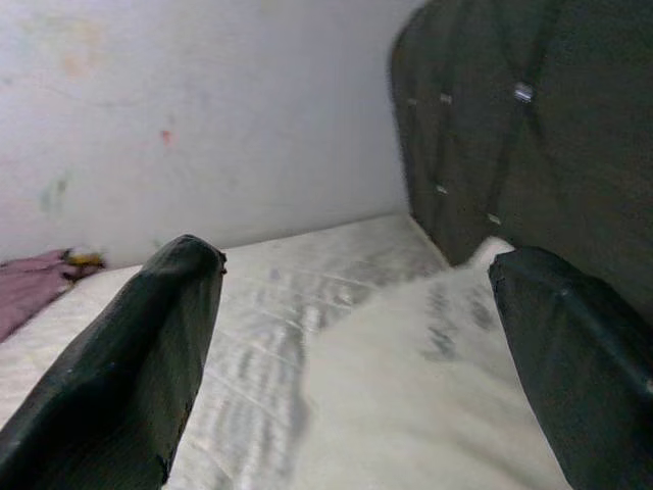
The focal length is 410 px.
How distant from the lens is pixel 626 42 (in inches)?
11.68

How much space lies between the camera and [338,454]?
11.03 inches

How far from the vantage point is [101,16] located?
47.12 inches

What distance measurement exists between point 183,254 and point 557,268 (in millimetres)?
76

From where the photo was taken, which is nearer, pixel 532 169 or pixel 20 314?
pixel 532 169

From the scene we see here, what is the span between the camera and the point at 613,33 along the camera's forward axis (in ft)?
1.01

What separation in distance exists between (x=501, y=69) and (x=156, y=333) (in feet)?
1.76

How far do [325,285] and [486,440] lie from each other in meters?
0.67

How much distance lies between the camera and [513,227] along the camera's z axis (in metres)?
0.54

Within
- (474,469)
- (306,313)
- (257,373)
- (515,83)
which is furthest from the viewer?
(306,313)

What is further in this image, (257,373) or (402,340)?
(257,373)

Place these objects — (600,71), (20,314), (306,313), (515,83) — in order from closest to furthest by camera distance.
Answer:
(600,71)
(515,83)
(306,313)
(20,314)

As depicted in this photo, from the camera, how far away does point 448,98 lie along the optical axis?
71.3cm

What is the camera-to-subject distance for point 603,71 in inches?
12.77

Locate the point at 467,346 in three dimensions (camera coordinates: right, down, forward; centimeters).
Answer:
(12.7, 9.5, 37.7)

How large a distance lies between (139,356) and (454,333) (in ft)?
1.23

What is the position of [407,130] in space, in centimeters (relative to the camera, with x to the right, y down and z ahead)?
(20.7, -28.6, 107.6)

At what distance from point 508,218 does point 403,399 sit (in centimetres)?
33.7

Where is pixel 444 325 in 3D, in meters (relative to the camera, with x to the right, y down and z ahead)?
(0.116, 0.083, 0.413)

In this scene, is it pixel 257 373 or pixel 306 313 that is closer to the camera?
pixel 257 373

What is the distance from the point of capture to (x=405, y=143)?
114.7 centimetres

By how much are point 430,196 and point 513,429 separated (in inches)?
28.53

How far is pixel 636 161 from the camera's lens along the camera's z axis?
0.31 m
